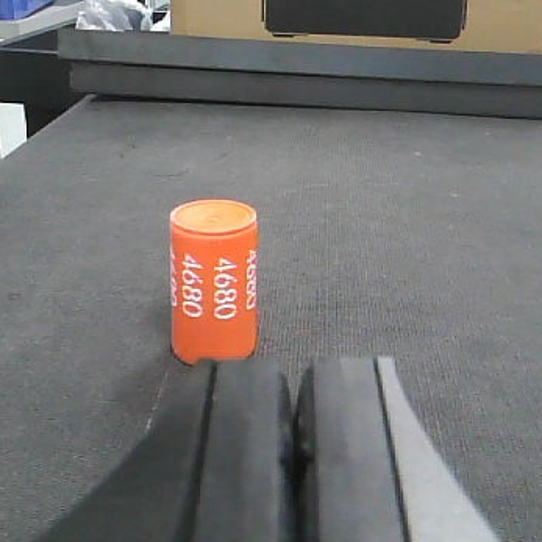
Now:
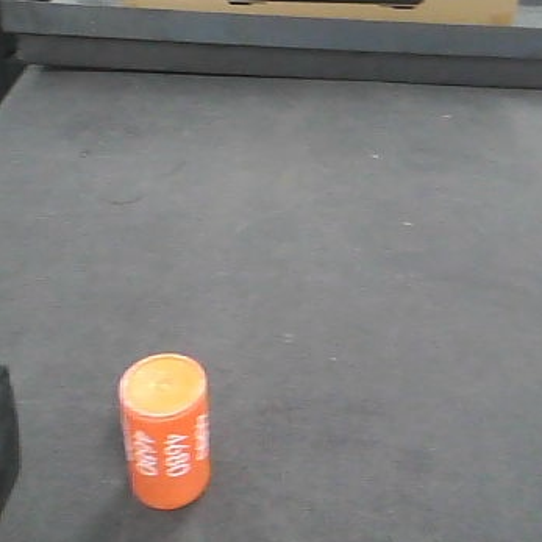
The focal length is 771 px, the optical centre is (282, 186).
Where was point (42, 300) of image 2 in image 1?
[83, 232]
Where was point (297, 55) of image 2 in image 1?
[337, 84]
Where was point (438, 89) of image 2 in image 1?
[476, 117]
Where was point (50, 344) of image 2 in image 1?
[90, 258]
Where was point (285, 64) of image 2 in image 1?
[325, 94]
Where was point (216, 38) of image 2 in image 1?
[259, 65]
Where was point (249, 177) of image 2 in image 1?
[291, 164]
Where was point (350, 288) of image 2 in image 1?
[399, 232]
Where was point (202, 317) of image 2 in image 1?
hidden
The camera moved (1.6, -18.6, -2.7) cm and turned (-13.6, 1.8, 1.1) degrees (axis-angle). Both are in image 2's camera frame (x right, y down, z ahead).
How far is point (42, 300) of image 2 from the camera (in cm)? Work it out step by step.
Same point in image 1: (83, 232)
Lens distortion: small
With the camera's turn undone = (83, 232) rotated by (13.6, -1.8, -1.1) degrees = (53, 51)
Shift in y = 51 - 300 = -249 px
Pixels from centre = 51 - 186 = -135 px
Depth = (focal length * move down - pixels from centre * move ahead) / shift = (771 * (-18.6) - (-135) * (-2.7)) / (-249) = (-14340.6 - 364.5) / (-249) = -14705.1 / (-249) = 59.1 cm
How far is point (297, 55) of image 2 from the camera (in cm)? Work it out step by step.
Same point in image 1: (337, 84)
Lens distortion: small
With the camera's turn undone = (337, 84) rotated by (13.6, -1.8, -1.1) degrees = (311, -113)
Shift in y = -113 - 55 = -168 px
Pixels from centre = -113 - 186 = -299 px
Depth = (focal length * move down - pixels from centre * move ahead) / shift = (771 * (-18.6) - (-299) * (-2.7)) / (-168) = (-14340.6 - 807.3) / (-168) = -15147.9 / (-168) = 90.2 cm
